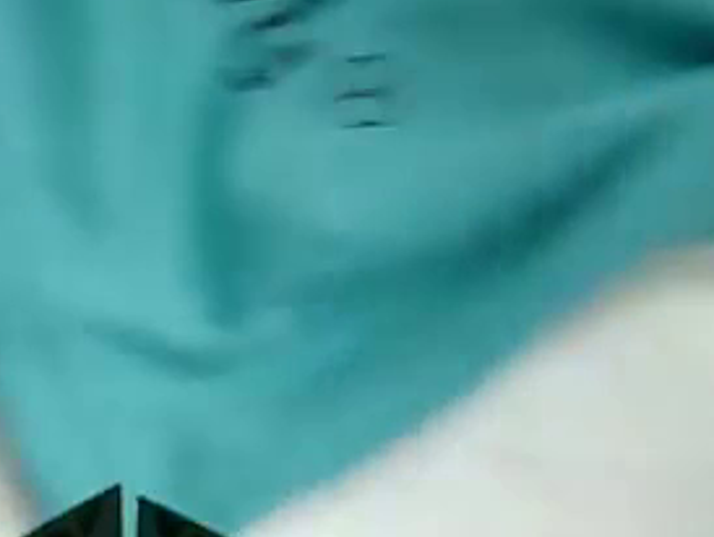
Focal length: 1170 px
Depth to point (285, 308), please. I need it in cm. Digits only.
20.5

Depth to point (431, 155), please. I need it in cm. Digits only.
20.4

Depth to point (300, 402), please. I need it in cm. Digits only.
20.3

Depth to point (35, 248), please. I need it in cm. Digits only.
20.5

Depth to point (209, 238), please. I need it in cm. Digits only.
20.5

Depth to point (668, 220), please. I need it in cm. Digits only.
20.5

